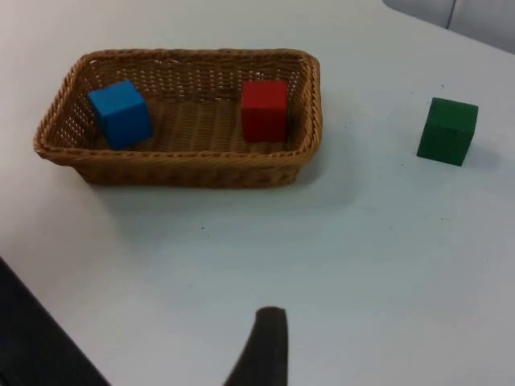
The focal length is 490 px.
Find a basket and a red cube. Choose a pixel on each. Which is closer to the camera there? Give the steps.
Basket: at (190, 88), depth: about 62.1 cm
Red cube: at (263, 98), depth: about 53.9 cm
Comparison: 53.9 < 62.1
Answer: red cube
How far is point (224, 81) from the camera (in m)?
0.614
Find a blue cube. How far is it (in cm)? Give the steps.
Location: (121, 108)
Opposite edges: (111, 84), (132, 144)
Size in the image = sqrt((132 - 111)^2 + (144 - 84)^2) = 64 px
Physical size: about 7.1 cm
Distance = focal length * physical size / size in the image = 490 * 7.1 / 64 = 54.4 cm
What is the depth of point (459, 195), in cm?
52.4
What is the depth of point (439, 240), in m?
0.485
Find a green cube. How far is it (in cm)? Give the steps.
Location: (449, 129)
Opposite edges: (440, 160), (456, 102)
Size in the image = sqrt((456 - 440)^2 + (160 - 102)^2) = 60 px
Physical size: about 6.5 cm
Distance = focal length * physical size / size in the image = 490 * 6.5 / 60 = 53.1 cm
